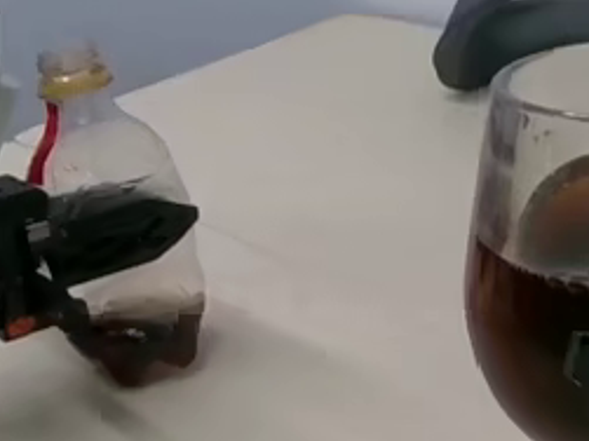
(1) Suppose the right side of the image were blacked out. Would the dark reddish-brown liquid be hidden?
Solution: No.
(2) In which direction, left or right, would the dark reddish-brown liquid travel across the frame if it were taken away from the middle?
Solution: Left.
